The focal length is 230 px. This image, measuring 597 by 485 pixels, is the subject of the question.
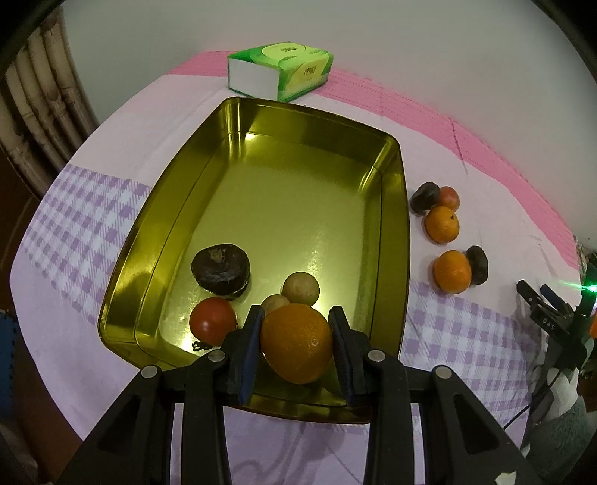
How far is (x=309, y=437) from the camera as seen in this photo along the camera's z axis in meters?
0.125

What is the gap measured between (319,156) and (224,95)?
181 mm

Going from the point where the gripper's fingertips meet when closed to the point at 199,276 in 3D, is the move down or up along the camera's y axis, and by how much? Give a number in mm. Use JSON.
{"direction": "up", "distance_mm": 21}

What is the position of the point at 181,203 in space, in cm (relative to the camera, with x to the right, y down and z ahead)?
(-9.8, -4.3, 17.3)

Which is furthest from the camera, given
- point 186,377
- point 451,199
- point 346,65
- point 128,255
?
point 346,65

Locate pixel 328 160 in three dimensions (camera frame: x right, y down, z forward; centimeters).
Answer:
(3.3, -9.7, 22.2)

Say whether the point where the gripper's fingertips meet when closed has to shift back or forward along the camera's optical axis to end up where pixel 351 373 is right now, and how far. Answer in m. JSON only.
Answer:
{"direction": "back", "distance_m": 0.060}

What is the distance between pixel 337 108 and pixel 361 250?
22.2cm

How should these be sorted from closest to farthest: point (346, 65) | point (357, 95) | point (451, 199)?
point (451, 199) < point (357, 95) < point (346, 65)

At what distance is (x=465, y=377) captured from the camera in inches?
5.99

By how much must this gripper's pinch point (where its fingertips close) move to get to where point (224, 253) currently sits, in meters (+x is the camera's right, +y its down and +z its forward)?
(-0.048, -0.035, 0.016)

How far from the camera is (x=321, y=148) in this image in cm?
22.5

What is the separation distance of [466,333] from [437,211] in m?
0.126

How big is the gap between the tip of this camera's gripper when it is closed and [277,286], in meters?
0.040

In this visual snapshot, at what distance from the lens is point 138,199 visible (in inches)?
6.97

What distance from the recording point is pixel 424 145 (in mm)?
272

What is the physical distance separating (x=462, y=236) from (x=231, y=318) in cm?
25.2

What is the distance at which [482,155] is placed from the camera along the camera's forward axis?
30.7cm

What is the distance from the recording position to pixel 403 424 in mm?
44

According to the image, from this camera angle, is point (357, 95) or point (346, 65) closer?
point (357, 95)

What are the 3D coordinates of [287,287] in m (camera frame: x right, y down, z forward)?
(-0.007, 0.022, 0.148)

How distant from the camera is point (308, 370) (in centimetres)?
9.1

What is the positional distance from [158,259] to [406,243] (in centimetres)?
18.2

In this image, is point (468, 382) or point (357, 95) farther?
point (357, 95)

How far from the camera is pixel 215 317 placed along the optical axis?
0.127m

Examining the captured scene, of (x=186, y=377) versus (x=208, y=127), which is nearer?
(x=186, y=377)

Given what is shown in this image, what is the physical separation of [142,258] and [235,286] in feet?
0.234
